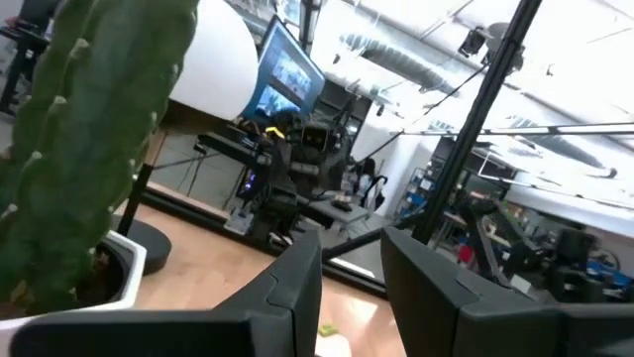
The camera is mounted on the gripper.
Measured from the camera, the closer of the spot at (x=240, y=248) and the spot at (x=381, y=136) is the spot at (x=240, y=248).
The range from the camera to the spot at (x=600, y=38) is 3.43 m.
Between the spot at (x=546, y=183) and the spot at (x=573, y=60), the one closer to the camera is the spot at (x=573, y=60).
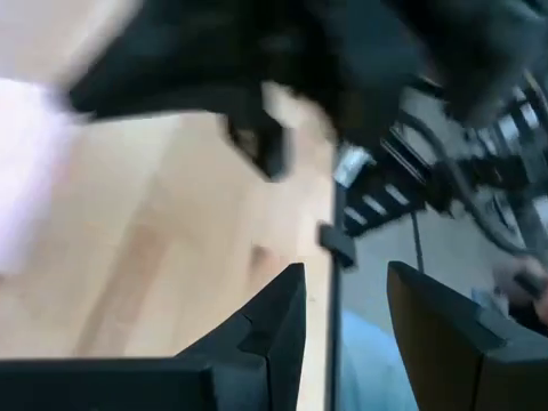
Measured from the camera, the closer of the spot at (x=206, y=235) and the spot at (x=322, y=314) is the spot at (x=206, y=235).
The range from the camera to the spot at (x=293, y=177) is 0.38 m.
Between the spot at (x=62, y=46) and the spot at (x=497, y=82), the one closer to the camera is the spot at (x=497, y=82).
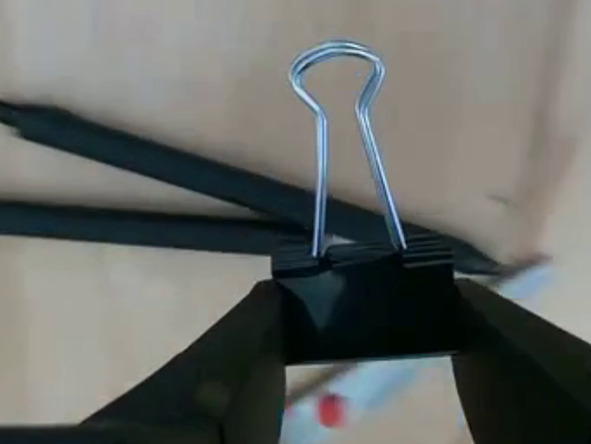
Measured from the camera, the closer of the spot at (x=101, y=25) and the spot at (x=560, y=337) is the spot at (x=560, y=337).
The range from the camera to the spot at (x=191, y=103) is 0.15 m.
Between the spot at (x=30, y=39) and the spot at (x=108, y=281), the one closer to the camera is the spot at (x=30, y=39).
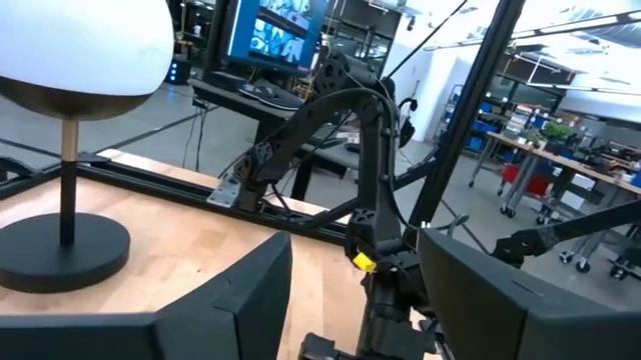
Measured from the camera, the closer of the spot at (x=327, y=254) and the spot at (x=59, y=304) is the spot at (x=59, y=304).
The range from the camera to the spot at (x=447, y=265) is 0.09 m.
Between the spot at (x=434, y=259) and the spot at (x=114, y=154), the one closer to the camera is the spot at (x=434, y=259).
